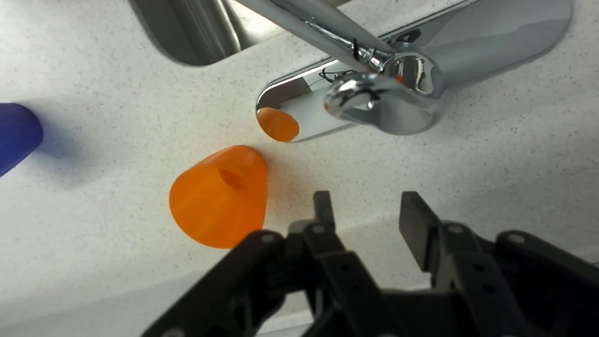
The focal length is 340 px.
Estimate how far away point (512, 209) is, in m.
0.323
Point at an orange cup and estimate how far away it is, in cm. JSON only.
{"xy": [220, 201], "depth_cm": 32.1}
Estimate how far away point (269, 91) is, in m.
0.300
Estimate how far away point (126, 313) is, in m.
0.388
